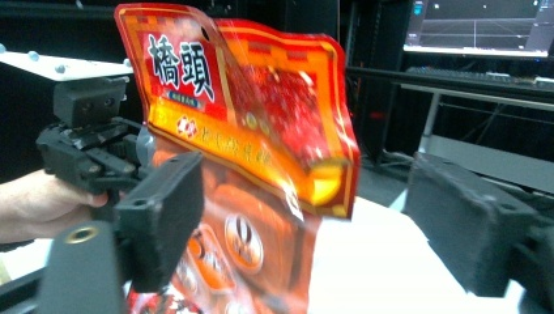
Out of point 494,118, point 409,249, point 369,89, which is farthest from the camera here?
point 369,89

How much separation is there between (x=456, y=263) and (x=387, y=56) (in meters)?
1.81

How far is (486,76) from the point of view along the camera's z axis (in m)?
1.25

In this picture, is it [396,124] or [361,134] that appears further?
[361,134]

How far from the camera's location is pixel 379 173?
2.03 m

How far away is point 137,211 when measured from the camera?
6.1 cm

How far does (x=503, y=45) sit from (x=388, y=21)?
56.9 cm

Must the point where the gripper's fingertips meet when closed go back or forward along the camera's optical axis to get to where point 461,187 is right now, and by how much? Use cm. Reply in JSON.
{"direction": "back", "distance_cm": 4.0}

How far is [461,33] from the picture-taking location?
1374mm

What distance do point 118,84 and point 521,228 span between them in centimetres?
26.0

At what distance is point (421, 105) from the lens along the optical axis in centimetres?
183.1

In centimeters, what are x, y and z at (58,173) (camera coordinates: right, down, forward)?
(-16.5, 1.2, 21.4)

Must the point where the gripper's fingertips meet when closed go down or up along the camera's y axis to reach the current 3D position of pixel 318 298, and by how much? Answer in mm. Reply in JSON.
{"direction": "down", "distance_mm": 182}

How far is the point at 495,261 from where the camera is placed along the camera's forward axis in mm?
63

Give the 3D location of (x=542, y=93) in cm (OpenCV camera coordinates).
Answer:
(82.6, -19.7, 87.2)

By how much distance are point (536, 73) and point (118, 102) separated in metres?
1.68

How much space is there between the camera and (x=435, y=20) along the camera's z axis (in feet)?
4.68

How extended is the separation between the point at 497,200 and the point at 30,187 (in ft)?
1.01

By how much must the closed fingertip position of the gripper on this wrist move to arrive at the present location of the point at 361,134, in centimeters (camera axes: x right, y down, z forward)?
(67.6, -19.5, 216.0)

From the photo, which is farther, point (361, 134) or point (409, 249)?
point (361, 134)

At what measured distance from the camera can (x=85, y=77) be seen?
0.671ft

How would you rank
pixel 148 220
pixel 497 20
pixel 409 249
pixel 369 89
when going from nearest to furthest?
pixel 148 220, pixel 409 249, pixel 497 20, pixel 369 89

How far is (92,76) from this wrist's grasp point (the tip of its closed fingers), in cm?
18.7

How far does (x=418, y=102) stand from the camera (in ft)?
6.01

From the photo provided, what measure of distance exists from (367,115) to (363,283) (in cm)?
195.3

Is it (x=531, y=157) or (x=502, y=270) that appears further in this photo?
(x=531, y=157)

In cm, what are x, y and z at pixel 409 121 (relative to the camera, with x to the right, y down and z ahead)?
(91.1, -24.7, 192.3)
